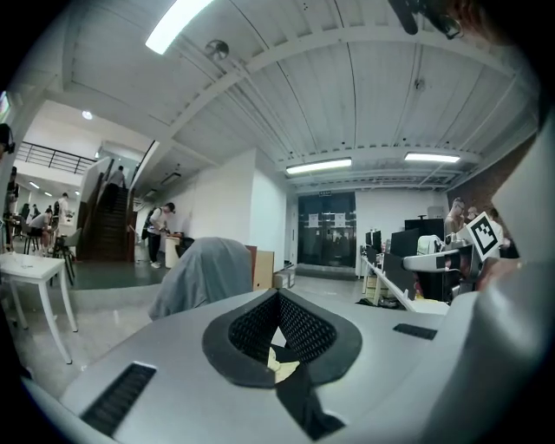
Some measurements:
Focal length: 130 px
So how far is the grey garment at (204, 272) from the spot at (304, 262)? Measure in metres. Just the number. Answer: 4.19
